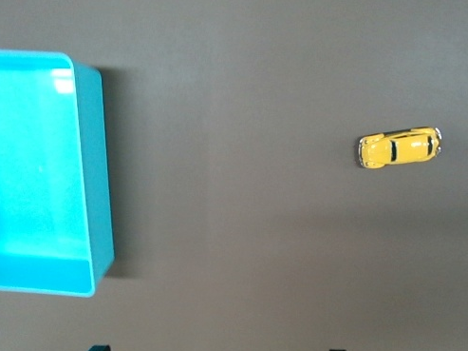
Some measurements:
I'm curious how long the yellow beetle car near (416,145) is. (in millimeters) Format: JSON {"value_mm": 112}
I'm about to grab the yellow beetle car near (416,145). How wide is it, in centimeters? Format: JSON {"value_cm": 4.4}
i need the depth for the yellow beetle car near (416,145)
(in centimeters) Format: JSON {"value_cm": 50.1}
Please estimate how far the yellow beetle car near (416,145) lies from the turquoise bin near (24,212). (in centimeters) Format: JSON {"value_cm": 61.6}
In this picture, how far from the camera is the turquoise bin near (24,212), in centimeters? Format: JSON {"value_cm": 60.6}
